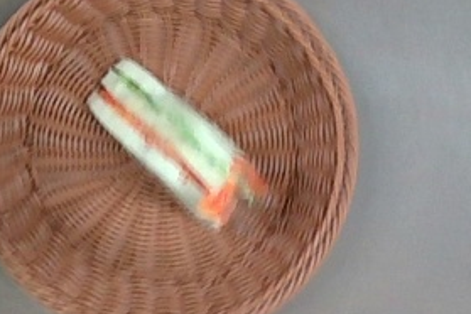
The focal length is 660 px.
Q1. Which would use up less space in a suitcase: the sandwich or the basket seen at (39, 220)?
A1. the sandwich

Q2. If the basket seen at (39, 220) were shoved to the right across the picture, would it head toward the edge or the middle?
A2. the middle

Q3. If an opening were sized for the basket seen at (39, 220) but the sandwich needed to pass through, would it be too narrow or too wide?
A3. too wide

